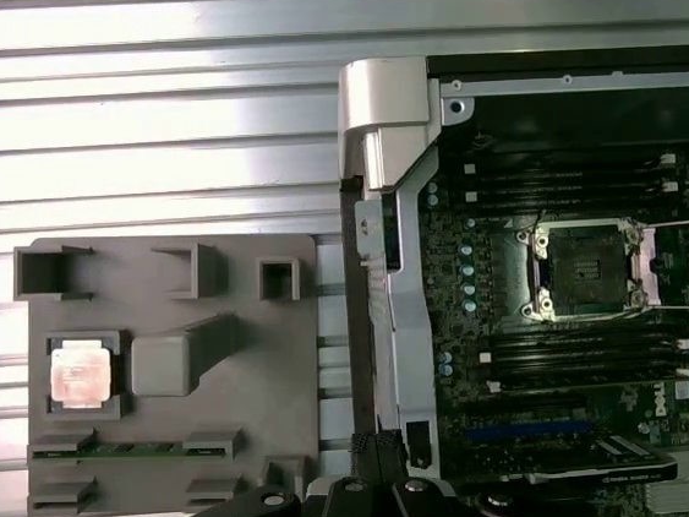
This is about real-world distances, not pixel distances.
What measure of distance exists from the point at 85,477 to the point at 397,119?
34.8 centimetres

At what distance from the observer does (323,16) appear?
38.4 cm

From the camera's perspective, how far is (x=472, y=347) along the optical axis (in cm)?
35.8

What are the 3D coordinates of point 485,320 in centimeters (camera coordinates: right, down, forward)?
(10.4, 4.6, 35.9)

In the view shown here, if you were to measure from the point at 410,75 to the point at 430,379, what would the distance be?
0.131 metres

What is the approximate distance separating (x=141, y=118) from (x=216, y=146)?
6.3 centimetres

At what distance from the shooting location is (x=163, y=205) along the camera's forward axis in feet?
1.237

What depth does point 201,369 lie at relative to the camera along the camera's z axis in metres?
0.263

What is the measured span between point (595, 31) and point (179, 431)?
1.489ft

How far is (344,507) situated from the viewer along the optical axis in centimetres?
10.1

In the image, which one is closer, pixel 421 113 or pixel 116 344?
pixel 421 113

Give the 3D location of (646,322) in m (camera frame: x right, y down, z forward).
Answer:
(0.227, 0.048, 0.361)

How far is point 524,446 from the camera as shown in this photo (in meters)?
0.323

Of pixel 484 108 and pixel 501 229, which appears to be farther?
pixel 501 229

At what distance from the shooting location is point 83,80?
37.9 cm

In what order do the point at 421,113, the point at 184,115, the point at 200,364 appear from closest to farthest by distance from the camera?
the point at 421,113, the point at 200,364, the point at 184,115

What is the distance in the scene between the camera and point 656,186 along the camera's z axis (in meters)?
0.358

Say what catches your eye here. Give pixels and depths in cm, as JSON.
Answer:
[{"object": "green memory stick", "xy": [116, 449], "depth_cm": 35.3}, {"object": "motherboard", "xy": [583, 271], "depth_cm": 36.0}]
